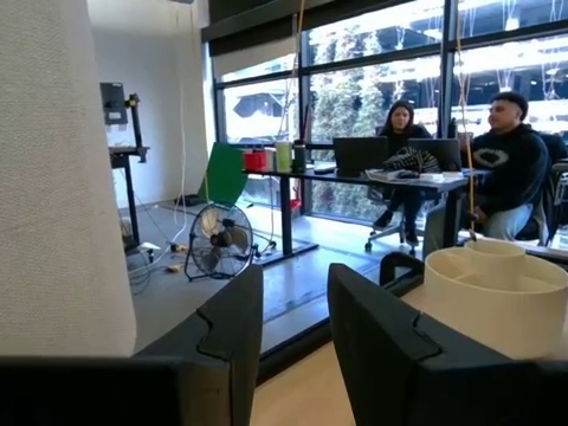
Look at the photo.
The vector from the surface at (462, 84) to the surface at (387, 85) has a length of 0.65 meters.
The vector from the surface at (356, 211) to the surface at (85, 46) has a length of 3.90 meters.
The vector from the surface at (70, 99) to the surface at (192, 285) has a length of 2.74 meters.
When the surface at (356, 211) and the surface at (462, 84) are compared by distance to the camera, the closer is the surface at (462, 84).
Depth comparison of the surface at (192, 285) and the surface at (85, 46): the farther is the surface at (192, 285).
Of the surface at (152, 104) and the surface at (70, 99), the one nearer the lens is the surface at (70, 99).
